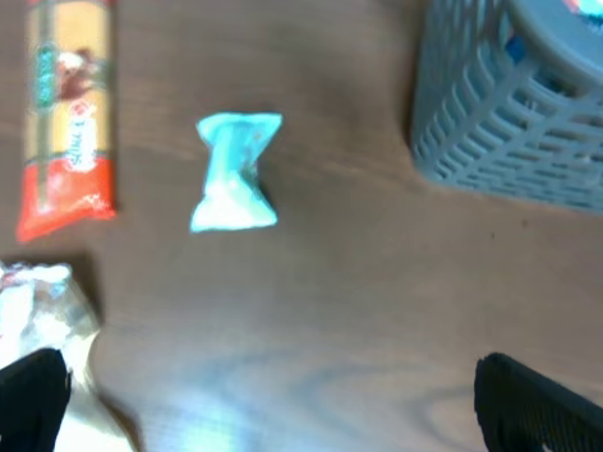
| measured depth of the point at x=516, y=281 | 44.0 centimeters |
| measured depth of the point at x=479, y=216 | 45.1 centimeters |
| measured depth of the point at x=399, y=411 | 40.5 centimeters |
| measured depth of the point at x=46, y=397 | 8.5 centimeters |
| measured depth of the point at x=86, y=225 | 41.1 centimeters |
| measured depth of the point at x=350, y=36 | 48.0 centimeters |
